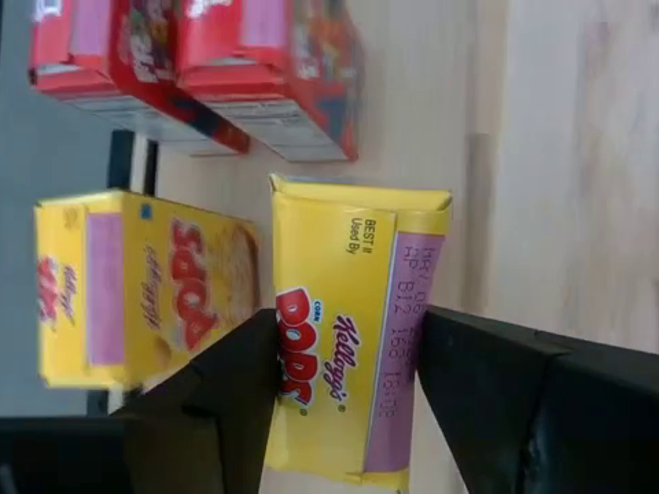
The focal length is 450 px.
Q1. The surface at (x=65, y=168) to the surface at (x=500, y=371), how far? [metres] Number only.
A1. 1.592

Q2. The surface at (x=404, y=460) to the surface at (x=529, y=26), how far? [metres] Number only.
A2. 0.284

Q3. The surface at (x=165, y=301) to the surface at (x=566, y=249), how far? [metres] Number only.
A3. 0.231

